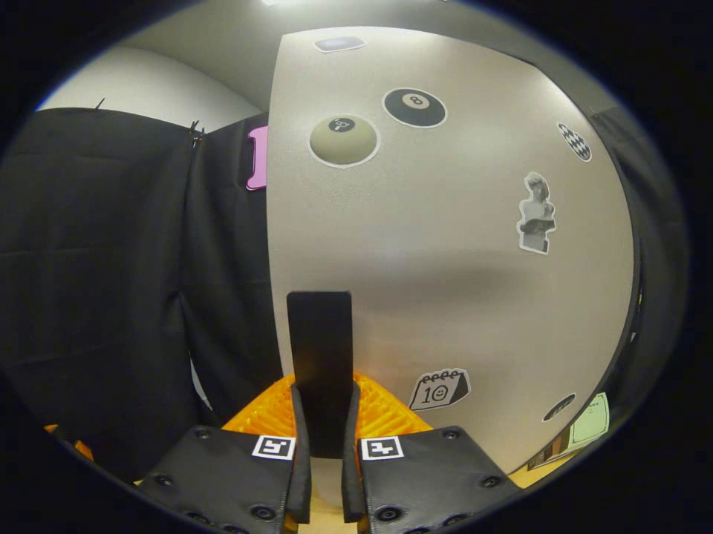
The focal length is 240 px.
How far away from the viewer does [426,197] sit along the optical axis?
0.13 metres

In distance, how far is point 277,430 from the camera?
7.1 cm

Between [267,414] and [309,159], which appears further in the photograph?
[309,159]

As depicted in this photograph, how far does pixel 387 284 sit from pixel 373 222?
42mm

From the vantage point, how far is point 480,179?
0.13 m

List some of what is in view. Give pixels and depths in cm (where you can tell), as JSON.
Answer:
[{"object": "pale cabinet door", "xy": [445, 245], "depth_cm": 13.3}, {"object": "black upright handle", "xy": [319, 356], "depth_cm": 10.7}, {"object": "pale green paper", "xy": [587, 426]}]

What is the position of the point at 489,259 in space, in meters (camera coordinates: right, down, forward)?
(0.084, -0.006, 0.132)

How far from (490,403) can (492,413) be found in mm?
17

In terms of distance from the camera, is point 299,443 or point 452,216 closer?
point 299,443

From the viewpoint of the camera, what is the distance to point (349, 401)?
0.11m

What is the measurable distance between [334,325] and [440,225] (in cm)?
8.8

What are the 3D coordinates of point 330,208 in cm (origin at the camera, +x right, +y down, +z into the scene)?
(-1.5, -4.1, 13.8)

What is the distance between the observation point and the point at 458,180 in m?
0.13

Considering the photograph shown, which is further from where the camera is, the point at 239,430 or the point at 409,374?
the point at 409,374

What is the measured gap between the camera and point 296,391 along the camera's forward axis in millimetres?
104

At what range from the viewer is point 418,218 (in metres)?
0.13

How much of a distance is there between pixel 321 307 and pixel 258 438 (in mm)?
72

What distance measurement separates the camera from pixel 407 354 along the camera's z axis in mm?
138
